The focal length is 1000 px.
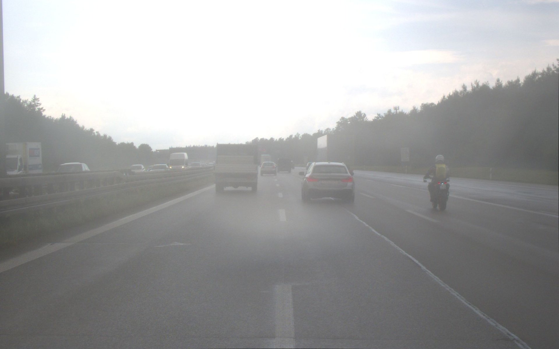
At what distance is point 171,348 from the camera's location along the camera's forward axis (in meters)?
8.24

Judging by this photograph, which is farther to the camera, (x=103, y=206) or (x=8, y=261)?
(x=103, y=206)

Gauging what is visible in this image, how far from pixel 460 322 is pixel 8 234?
36.9 ft

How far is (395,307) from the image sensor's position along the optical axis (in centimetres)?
1072

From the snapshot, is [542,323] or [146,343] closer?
[146,343]

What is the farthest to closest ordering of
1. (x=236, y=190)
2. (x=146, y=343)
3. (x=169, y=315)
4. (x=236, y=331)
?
1. (x=236, y=190)
2. (x=169, y=315)
3. (x=236, y=331)
4. (x=146, y=343)

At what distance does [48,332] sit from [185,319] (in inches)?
55.1

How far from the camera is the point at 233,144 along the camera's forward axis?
48.0 metres

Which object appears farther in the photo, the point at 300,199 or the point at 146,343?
the point at 300,199

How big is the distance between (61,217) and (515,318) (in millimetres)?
15524

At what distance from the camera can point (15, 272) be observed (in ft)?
45.0

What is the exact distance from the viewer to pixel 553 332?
927 centimetres

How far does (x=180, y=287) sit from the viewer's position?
12.3m

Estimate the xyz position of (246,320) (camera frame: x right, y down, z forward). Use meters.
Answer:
(-0.29, 1.41, 9.53)

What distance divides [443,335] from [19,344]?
368 centimetres

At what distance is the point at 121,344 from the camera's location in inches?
335

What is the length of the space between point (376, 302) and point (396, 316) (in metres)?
1.20

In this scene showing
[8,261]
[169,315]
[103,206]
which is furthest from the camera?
[103,206]

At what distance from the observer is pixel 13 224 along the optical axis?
66.4 feet

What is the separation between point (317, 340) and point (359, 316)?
4.88 feet

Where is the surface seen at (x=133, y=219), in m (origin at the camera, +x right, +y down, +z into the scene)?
(-3.69, 1.24, 25.55)

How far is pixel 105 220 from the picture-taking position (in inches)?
1002

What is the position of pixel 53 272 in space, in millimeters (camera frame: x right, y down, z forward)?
(-3060, 1381, 13621)
